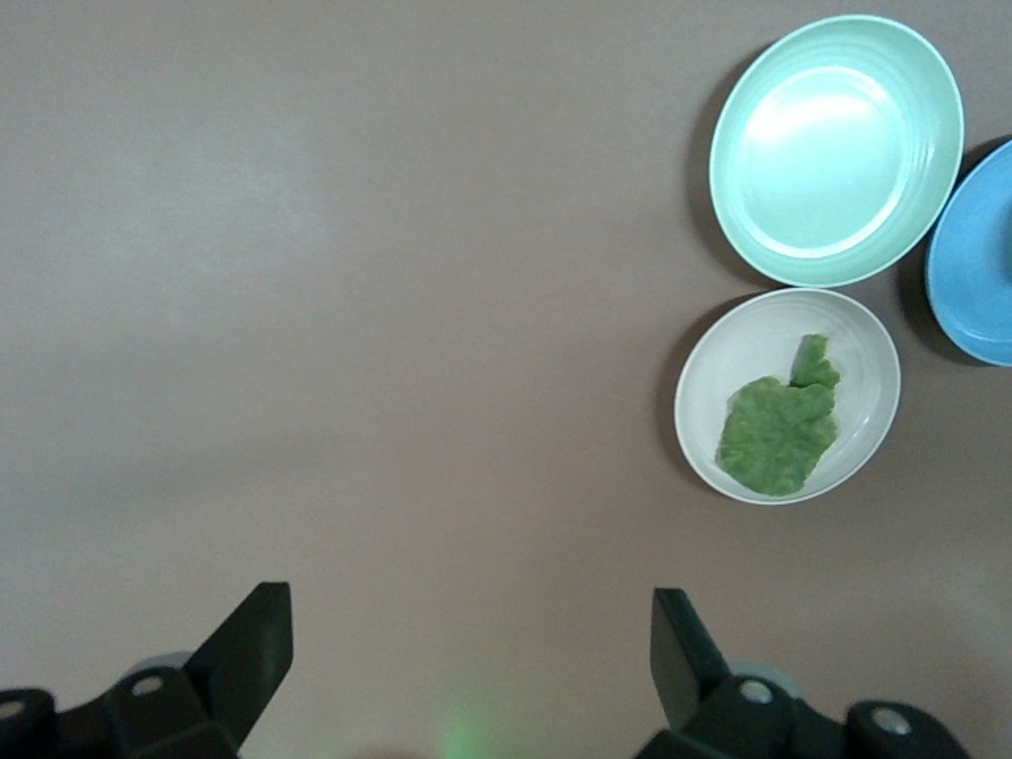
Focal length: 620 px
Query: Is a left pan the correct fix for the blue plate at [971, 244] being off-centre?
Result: No.
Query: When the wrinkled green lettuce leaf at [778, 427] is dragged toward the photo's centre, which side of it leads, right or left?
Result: Left.
